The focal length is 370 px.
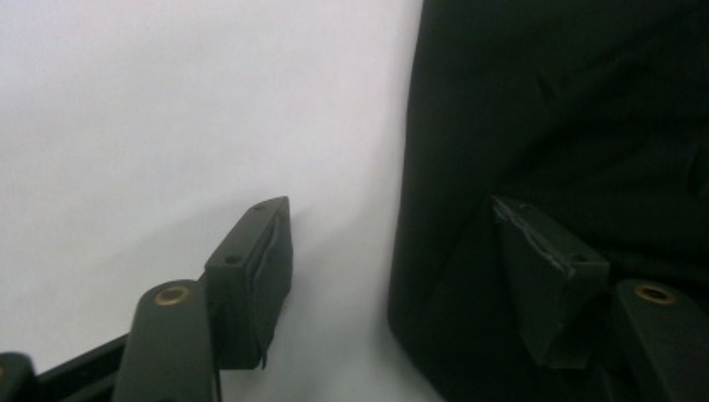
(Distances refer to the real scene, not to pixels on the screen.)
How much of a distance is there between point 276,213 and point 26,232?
0.229ft

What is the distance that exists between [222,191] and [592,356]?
102 millimetres

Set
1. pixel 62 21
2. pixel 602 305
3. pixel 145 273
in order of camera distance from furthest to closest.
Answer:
pixel 62 21
pixel 145 273
pixel 602 305

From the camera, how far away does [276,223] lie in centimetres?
8.4

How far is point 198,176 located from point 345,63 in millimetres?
70

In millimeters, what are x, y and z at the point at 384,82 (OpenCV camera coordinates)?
(12, -46, 144)

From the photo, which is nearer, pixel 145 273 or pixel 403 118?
pixel 145 273

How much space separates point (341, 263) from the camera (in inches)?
4.49

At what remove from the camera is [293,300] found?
107 mm

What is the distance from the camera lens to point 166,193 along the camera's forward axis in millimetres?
109

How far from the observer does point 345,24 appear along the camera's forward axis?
0.150 metres

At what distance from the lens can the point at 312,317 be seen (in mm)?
106

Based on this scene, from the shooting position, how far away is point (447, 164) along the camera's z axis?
0.131m

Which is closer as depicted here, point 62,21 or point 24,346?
point 24,346

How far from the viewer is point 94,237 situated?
0.100 metres

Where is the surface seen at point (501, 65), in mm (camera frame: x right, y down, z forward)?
(67, -61, 167)

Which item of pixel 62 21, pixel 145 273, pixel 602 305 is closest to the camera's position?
pixel 602 305

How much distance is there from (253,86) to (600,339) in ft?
0.399

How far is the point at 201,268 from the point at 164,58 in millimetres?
74

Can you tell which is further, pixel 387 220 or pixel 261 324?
pixel 387 220

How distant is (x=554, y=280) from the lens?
7.4cm

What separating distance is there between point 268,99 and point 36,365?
97mm

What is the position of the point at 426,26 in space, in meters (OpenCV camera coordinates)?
(0.031, -0.075, 0.159)
